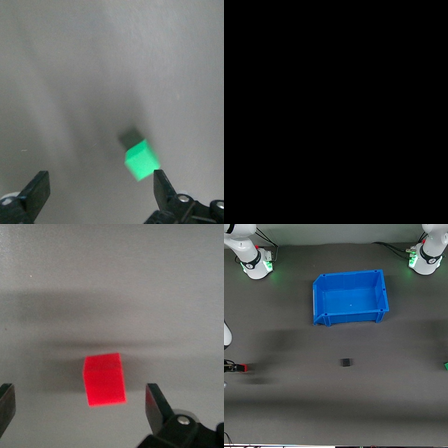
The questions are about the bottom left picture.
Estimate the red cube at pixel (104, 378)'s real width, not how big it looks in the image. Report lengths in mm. 35 millimeters
